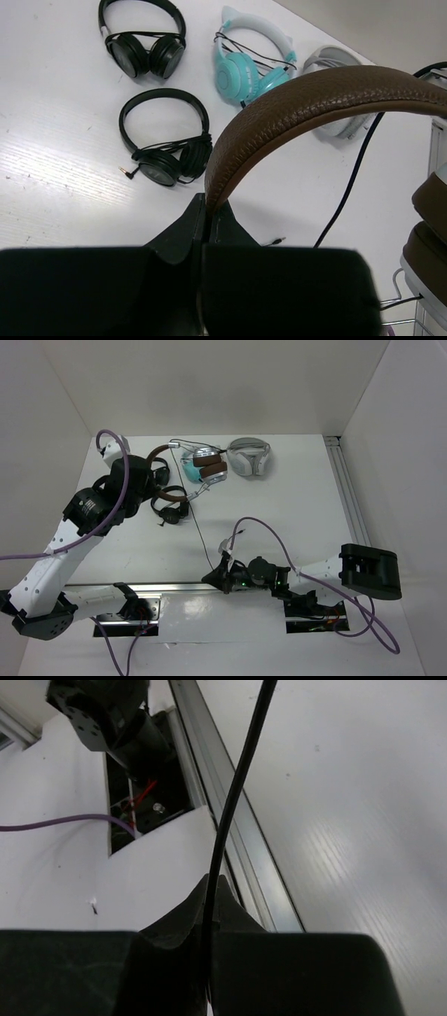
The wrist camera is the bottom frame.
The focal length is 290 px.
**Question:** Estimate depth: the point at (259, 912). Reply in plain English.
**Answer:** Approximately 23.9 cm.

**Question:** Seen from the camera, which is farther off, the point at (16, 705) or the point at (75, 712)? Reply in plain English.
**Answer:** The point at (16, 705), it's more distant.

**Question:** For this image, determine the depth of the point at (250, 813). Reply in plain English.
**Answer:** Roughly 28.7 cm from the viewpoint.

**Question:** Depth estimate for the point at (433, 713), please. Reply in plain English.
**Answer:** Around 25.5 cm.

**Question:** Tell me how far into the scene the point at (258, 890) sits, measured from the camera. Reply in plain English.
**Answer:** 24.8 cm from the camera.

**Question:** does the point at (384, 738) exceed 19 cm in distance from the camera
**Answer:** Yes

